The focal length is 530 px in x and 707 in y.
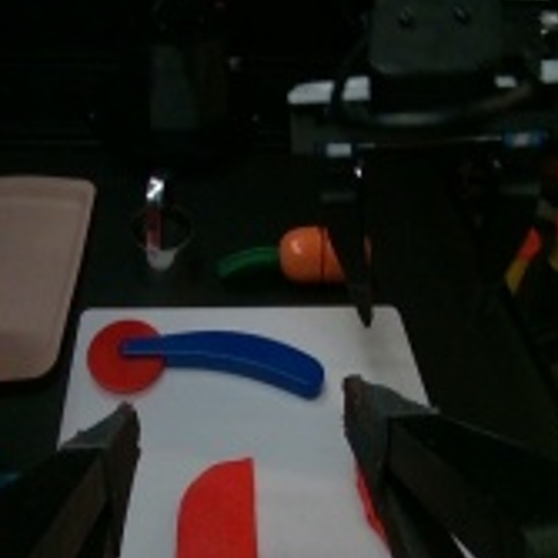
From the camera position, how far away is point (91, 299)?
1.459ft

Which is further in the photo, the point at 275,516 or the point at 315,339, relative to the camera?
the point at 315,339

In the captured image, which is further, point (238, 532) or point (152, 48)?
point (152, 48)

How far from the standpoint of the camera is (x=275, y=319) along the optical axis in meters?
0.450

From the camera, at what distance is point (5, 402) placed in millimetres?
366

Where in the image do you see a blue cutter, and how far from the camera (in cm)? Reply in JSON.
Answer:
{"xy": [222, 359], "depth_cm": 39.8}

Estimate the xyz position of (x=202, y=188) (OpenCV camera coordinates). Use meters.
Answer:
(-0.083, -0.072, 0.566)

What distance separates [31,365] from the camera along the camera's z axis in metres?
0.385

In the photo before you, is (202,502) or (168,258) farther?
(168,258)

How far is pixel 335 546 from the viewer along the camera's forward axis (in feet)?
1.070

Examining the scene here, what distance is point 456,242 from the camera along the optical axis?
556 millimetres

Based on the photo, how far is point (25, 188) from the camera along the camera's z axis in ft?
1.713

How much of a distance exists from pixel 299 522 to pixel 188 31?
1.357ft

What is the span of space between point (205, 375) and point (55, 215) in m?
0.223

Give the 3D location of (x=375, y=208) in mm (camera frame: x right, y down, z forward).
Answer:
(103, -56, 580)

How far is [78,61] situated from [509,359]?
60.4 cm

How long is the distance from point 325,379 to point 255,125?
1.020 ft

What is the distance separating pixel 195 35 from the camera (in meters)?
0.575
